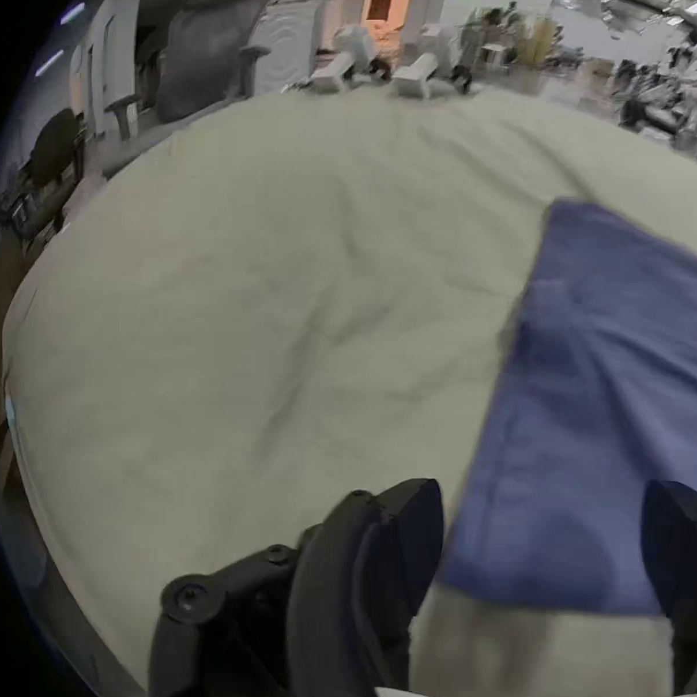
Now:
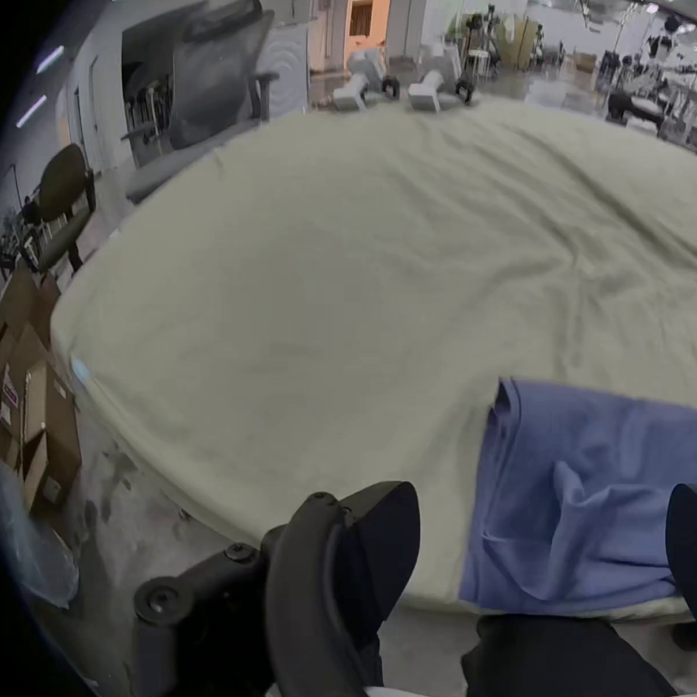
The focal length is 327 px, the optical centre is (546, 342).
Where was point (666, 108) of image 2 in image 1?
[681, 121]
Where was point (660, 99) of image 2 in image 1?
[675, 111]
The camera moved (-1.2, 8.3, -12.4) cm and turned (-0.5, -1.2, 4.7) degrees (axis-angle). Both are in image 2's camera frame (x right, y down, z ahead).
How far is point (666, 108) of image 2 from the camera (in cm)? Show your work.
Same point in image 1: (681, 121)
Lens distortion: too large to triangulate
Depth by eye ≈ 329.2 cm
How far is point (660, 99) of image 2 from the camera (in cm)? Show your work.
Same point in image 1: (675, 111)
Lens distortion: too large to triangulate
Depth by eye ≈ 327.2 cm
